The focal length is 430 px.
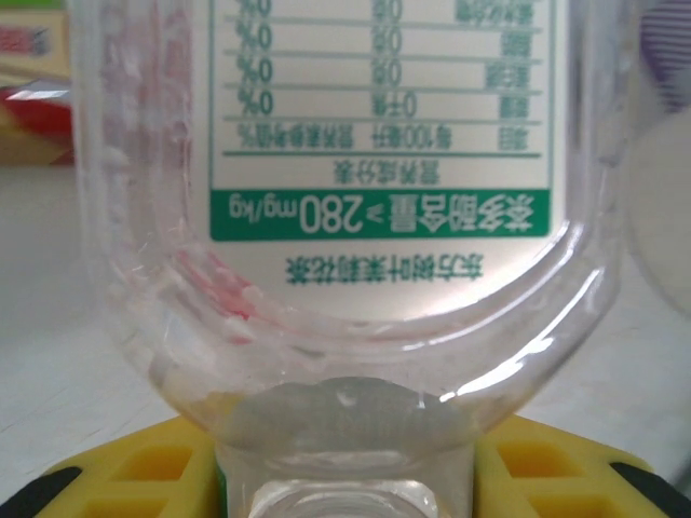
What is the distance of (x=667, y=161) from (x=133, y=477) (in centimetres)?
46.4

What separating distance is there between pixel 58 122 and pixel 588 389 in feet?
1.277

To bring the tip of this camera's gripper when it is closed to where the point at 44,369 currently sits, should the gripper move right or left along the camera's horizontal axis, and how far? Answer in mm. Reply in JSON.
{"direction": "left", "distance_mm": 145}

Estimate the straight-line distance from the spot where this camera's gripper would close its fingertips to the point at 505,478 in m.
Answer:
0.040

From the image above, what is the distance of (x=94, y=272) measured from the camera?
0.223 meters

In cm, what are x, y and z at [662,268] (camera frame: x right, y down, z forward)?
(29.6, 0.7, 38.4)

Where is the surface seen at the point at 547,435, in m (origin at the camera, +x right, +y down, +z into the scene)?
(0.035, 0.030, 0.071)

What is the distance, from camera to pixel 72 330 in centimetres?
21.3

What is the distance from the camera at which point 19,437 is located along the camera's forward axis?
0.195 m

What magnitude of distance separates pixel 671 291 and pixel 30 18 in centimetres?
50.6

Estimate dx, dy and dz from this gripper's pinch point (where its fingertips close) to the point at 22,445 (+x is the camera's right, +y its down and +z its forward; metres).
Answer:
(-0.148, 0.051, 0.102)

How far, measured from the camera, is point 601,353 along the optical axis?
34.8cm

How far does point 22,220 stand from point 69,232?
0.073 ft

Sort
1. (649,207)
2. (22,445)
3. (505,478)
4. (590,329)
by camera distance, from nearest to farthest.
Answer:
(505,478) < (22,445) < (590,329) < (649,207)

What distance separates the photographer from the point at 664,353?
14.86 inches

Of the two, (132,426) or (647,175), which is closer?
(132,426)

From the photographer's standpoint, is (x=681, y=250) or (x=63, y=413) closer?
(x=63, y=413)

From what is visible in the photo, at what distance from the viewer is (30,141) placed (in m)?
0.189

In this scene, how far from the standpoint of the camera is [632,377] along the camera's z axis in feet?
1.162

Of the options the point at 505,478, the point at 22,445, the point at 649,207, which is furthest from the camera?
the point at 649,207

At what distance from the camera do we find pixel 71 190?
229mm

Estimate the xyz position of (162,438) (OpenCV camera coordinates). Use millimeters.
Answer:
(-30, 30, 71)

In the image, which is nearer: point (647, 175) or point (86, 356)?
point (86, 356)

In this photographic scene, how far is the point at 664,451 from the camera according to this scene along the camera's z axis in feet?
1.134

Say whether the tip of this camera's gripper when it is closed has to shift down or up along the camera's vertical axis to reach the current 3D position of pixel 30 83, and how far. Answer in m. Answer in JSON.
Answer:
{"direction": "up", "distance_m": 0.109}

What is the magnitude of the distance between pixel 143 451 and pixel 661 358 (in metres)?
0.445
